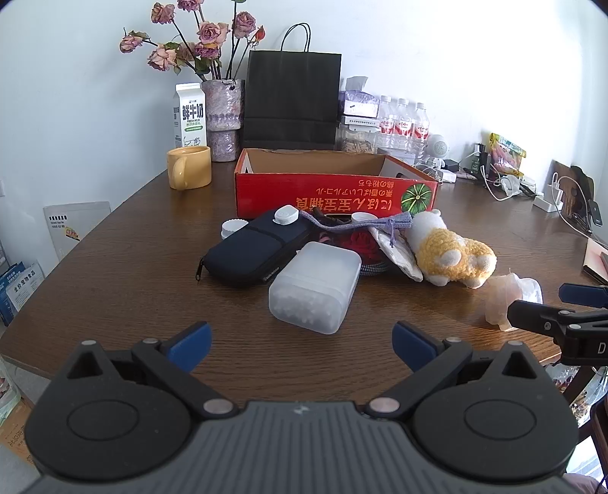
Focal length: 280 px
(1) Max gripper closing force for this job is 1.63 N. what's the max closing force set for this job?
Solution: The max closing force is 1.63 N.
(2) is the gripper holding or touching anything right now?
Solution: No, the jaws are open and empty.
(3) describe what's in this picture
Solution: A wrist-camera view of an open gripper facing a dark wooden table with a red box, a black case, a clear plastic container, a plush toy, a mug, a paper bag and a vase of flowers.
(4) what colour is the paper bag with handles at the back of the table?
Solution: The paper bag is black.
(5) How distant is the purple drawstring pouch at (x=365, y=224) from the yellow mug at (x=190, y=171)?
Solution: Looks like 0.386m.
